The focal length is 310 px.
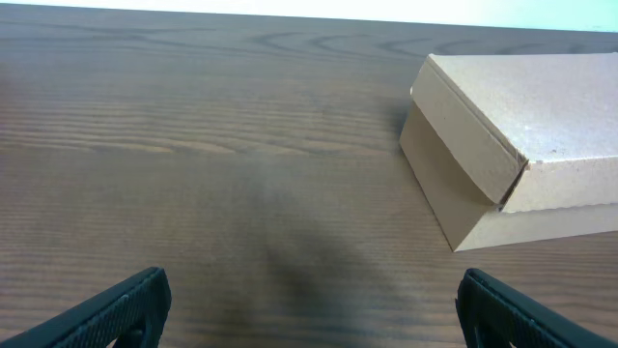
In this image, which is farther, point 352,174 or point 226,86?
point 226,86

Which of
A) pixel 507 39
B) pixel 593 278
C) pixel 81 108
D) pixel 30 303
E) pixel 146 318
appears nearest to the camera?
pixel 146 318

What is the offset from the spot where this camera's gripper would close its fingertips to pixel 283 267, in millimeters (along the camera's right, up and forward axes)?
(-20, -36, 143)

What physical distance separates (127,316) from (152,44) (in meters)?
0.478

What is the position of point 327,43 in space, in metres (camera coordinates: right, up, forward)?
(0.027, 0.207, 0.492)

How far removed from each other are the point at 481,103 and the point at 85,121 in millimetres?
381

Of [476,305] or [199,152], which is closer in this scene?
[476,305]

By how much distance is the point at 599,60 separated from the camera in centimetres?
27.9

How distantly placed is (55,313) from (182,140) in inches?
6.96

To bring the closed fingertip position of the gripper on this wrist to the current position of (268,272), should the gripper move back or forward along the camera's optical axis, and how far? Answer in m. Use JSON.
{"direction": "forward", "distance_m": 0.140}

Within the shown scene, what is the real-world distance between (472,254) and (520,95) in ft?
0.421

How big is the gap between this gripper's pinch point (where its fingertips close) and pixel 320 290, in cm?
14.2

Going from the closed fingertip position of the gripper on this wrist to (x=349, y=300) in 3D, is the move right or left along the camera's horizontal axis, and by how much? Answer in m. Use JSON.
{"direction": "right", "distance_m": 0.028}

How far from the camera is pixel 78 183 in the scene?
28.0 cm

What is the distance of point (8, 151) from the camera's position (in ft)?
0.989

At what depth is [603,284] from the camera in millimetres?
243

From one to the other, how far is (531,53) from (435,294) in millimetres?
483

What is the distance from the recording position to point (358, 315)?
217 millimetres

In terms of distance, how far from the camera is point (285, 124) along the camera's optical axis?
0.351 meters

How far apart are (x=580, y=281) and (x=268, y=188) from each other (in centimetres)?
26.3

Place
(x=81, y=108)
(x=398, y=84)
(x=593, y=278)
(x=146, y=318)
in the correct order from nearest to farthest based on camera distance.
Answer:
(x=146, y=318) < (x=593, y=278) < (x=81, y=108) < (x=398, y=84)

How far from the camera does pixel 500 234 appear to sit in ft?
0.821

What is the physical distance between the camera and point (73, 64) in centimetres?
40.8

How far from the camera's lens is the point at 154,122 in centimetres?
34.0

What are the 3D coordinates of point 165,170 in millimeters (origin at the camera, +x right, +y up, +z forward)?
(-137, 4, 294)

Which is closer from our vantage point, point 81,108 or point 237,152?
point 237,152

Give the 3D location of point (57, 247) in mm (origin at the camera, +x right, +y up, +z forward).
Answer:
(-194, -56, 237)
